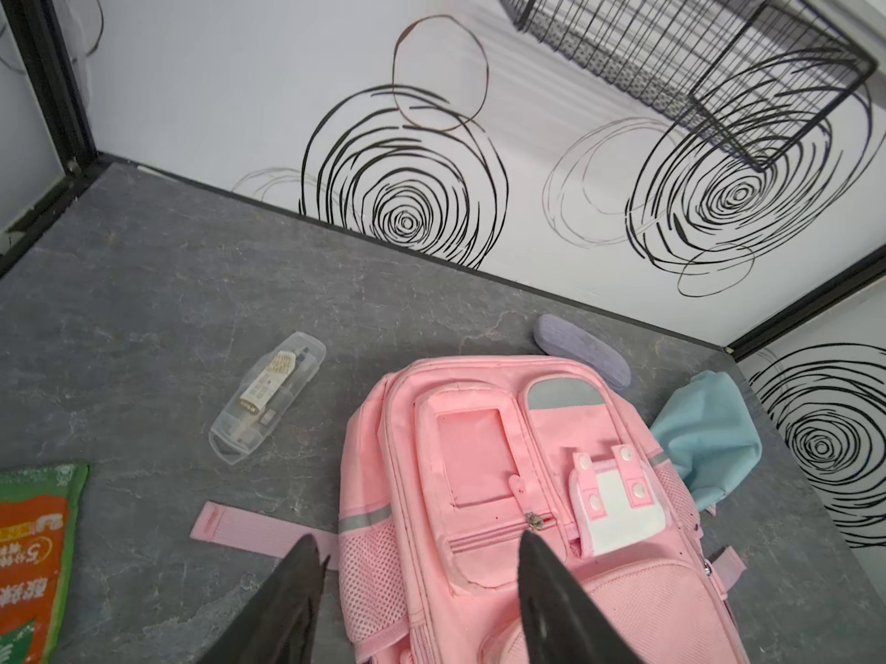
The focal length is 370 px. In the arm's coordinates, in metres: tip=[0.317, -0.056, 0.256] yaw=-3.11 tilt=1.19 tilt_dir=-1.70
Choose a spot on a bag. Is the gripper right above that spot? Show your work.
Bag: at (489, 448)
Going straight down, the gripper lands at: (295, 629)
Error right in the image ≈ 0.145 m
Error up in the image ≈ 0.127 m
Image right, in the arm's axes = (cos(yaw), sin(yaw)) = (cos(-3.11), sin(-3.11)) = (-1.000, -0.032)
Image up, in the arm's axes = (-sin(yaw), cos(yaw)) = (0.032, -1.000)
Move = error right × image right + error up × image up = 0.145 × (-1.000, -0.032) + 0.127 × (0.032, -1.000) = (-0.141, -0.132) m
Goal = tip + move = (0.317, -0.056) + (-0.141, -0.132) = (0.176, -0.188) m
Distance to move = √((-0.141)² + (-0.132)²) = 0.193 m
Lined up (within 0.02 m)? 0.193 ≥ 0.02, so no
